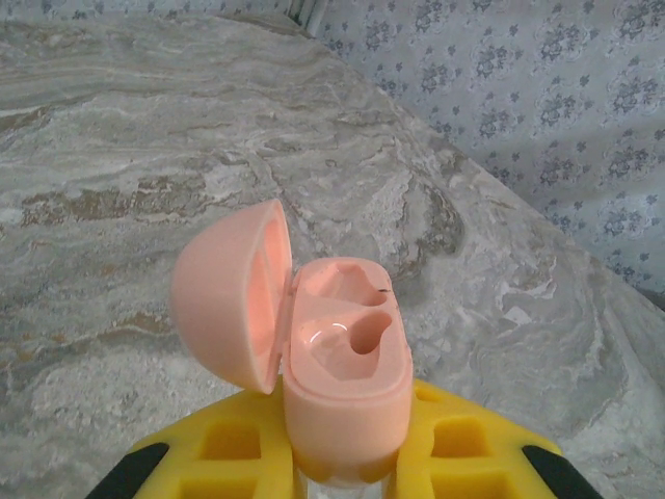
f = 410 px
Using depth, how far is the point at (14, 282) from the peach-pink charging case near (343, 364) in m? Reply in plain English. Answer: Just about 0.229m.
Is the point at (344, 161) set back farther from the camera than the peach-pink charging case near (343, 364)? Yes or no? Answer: Yes.
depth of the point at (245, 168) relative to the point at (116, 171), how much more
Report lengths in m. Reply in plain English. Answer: The point at (245, 168) is farther by 0.061m.
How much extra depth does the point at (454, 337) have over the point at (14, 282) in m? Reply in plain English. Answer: 0.116m, approximately.
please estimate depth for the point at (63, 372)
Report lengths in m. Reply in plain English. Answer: It's 0.199m away.
